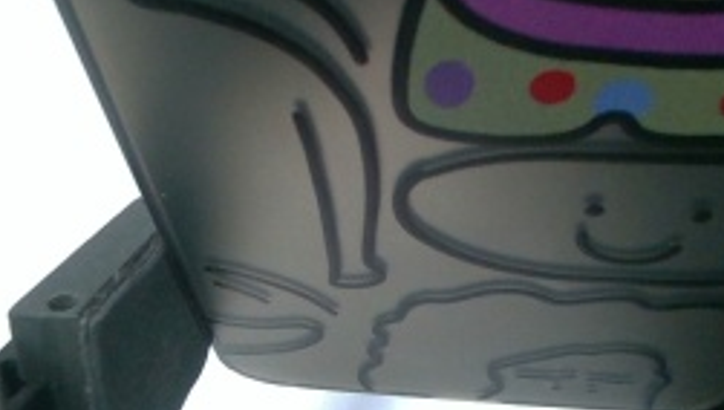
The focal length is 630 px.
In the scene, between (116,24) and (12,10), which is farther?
(12,10)

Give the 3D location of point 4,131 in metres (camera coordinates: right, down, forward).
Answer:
(-0.104, -0.022, 0.187)

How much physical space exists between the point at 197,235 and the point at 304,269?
0.012 metres

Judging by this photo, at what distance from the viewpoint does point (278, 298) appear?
7.8cm

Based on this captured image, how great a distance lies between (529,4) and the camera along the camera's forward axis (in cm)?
4.1

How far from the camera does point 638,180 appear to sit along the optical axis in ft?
0.173

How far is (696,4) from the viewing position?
39 mm

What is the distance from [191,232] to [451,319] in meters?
0.032

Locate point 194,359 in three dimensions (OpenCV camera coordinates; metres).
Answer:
(-0.023, 0.021, 0.090)

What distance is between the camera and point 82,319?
0.065 meters

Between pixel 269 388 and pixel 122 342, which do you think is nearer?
pixel 122 342

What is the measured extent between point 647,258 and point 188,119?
4.6 cm

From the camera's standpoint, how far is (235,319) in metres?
0.084

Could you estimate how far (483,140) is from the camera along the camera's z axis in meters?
0.052

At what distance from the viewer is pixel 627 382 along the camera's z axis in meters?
0.085

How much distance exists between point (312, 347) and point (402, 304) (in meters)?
0.018

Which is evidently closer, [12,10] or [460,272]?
[460,272]

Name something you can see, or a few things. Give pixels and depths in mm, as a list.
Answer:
- case [488, 116]: 50 mm
